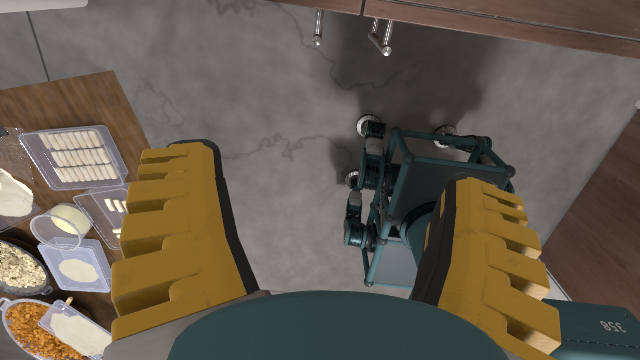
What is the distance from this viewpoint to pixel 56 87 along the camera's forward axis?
1.200m

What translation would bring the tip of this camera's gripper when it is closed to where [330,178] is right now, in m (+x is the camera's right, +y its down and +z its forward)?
(0.043, -0.014, 1.276)

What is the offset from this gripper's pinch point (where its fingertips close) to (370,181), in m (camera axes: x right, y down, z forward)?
(0.140, -0.003, 0.770)

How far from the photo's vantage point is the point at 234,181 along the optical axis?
1.411 m

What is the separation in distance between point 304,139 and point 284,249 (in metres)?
0.639

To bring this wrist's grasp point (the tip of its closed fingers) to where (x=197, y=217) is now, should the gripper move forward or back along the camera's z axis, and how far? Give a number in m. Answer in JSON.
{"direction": "back", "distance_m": 0.040}

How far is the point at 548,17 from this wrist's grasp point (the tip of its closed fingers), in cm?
38.4

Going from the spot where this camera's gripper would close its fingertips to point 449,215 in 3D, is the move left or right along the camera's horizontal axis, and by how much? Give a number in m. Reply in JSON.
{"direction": "right", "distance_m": 0.036}

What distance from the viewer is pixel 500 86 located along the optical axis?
1168mm

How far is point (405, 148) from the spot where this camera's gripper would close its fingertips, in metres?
0.738

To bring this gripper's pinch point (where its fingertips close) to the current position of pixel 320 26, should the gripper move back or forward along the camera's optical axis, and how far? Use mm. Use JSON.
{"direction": "forward", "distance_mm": 290}

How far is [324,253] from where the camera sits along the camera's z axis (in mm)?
1636

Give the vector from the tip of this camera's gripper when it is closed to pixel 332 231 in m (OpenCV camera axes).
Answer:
(0.058, 0.250, 1.438)

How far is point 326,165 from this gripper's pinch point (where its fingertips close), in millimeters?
1243

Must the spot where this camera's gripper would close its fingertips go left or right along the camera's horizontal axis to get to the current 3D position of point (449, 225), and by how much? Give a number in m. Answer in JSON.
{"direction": "right", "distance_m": 0.034}

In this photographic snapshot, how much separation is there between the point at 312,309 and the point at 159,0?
1291mm

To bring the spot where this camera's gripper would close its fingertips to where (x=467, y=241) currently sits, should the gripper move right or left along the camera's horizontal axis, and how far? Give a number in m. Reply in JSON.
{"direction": "right", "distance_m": 0.036}

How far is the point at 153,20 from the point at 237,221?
2.955 ft

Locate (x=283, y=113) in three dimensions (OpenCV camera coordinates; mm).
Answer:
(-146, -265, 1239)

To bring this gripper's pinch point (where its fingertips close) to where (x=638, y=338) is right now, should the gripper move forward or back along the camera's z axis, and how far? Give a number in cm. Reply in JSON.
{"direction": "forward", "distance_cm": 35.8}
